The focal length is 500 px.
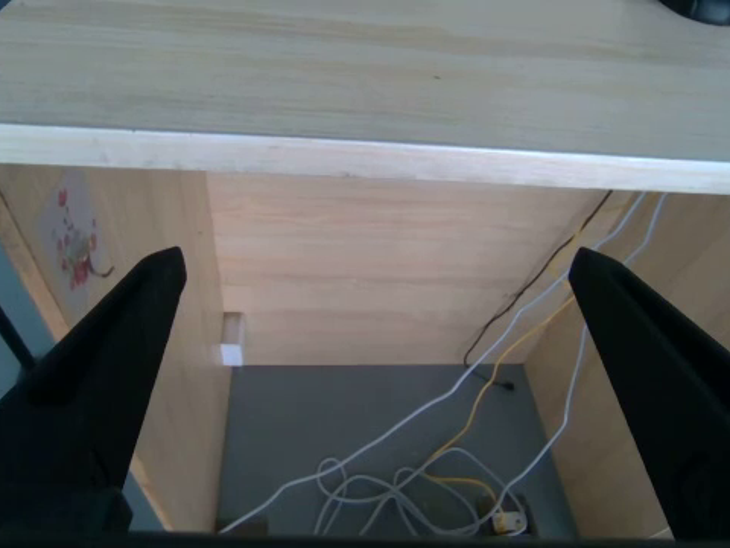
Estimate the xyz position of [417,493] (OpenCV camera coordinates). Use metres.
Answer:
(0.120, 0.489, 1.113)

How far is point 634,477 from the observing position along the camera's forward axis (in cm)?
95.3

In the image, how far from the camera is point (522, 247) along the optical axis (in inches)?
40.74

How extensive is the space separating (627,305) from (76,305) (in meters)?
0.350

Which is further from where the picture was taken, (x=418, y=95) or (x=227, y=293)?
(x=227, y=293)

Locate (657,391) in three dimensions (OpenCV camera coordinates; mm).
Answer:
(57, 23, 99)

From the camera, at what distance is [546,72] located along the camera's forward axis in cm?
29.6

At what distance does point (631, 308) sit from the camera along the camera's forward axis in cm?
10.8

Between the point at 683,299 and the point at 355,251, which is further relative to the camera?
the point at 355,251

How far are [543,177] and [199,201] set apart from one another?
2.143 feet

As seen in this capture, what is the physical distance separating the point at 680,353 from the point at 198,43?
0.266m

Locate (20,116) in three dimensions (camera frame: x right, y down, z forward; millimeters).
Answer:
(-139, -64, 202)

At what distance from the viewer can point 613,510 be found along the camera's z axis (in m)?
1.006

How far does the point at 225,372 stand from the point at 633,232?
34.91 inches

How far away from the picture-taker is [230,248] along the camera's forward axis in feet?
3.143

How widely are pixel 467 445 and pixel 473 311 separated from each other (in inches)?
12.55

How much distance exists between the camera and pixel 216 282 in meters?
0.964

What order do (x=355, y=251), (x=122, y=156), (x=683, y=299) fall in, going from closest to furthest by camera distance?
(x=122, y=156) → (x=683, y=299) → (x=355, y=251)

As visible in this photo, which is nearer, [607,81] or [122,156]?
[122,156]

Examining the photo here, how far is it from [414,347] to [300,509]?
455 mm

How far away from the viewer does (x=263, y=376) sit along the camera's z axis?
1247 millimetres

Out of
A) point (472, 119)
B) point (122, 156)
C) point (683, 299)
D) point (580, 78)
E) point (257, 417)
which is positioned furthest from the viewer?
point (257, 417)

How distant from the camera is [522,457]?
1.193 meters
